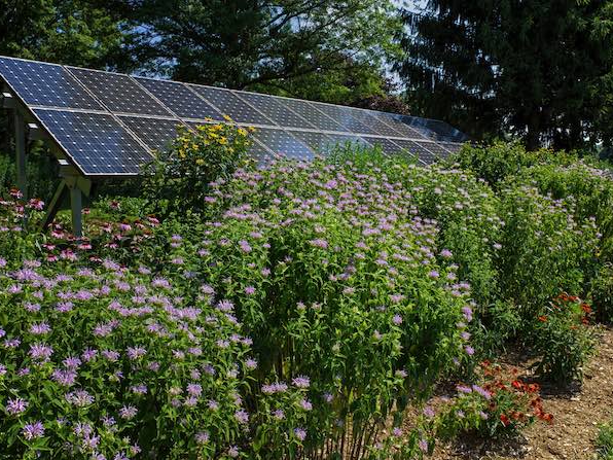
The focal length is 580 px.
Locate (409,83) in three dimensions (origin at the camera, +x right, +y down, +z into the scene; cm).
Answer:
(368, -520, 2060)

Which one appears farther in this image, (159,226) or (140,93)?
(140,93)

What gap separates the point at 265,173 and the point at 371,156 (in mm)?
2677

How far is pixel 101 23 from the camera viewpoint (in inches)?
873

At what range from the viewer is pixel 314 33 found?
21159mm

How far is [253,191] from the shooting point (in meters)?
4.41

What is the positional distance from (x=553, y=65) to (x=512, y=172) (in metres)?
11.4

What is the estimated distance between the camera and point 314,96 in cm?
2225

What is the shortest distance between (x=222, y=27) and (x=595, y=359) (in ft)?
54.5

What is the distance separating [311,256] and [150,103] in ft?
16.5

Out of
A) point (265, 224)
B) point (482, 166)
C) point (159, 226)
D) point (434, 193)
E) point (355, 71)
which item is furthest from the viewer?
point (355, 71)

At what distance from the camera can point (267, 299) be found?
3.08m

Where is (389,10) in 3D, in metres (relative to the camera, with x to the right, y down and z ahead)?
(3.20, -8.48, 22.40)

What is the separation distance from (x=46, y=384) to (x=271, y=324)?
4.34 feet

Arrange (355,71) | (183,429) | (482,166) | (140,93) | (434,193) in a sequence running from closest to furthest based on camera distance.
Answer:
(183,429) < (434,193) < (140,93) < (482,166) < (355,71)

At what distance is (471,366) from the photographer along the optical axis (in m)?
4.27

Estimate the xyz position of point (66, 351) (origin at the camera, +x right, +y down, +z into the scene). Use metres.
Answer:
(-0.87, 0.44, 2.08)

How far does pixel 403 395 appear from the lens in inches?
116

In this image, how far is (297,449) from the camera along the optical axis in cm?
280

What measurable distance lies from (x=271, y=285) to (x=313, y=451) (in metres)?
0.88

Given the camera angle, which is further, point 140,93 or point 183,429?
point 140,93

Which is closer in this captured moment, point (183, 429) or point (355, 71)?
point (183, 429)

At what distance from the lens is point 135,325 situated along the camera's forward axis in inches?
85.3
